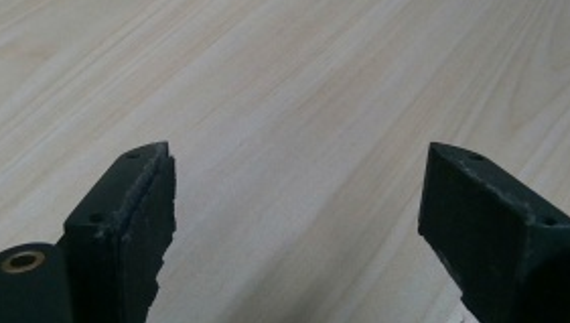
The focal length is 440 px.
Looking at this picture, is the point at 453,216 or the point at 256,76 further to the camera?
the point at 256,76

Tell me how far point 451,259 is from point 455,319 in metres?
0.06

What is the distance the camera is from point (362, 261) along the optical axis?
0.15 meters

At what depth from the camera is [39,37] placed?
0.19 m

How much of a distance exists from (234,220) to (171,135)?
0.04 metres

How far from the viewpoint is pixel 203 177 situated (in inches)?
6.33

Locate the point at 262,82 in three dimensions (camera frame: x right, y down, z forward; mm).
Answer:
(-10, -33, 183)

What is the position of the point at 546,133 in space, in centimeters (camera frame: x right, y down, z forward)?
(10.3, -1.1, 17.8)

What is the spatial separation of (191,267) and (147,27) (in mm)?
112

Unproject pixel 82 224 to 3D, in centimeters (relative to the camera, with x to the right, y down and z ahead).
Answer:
(-3.2, 1.0, 6.8)

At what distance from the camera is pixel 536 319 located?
0.244ft

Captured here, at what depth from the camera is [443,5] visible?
8.26 inches

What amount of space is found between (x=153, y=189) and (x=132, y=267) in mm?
16

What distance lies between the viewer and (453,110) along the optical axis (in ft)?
0.59

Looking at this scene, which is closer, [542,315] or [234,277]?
[542,315]

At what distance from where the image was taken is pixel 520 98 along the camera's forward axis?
0.19 m

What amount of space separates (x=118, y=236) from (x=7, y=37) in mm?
168

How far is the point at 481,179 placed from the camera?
0.08 metres

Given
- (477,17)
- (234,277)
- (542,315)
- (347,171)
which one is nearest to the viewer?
(542,315)

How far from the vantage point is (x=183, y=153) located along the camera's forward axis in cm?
16.5

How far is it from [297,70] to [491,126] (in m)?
0.08

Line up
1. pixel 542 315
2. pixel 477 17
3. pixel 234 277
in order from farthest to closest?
pixel 477 17
pixel 234 277
pixel 542 315

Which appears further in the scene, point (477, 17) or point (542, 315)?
point (477, 17)
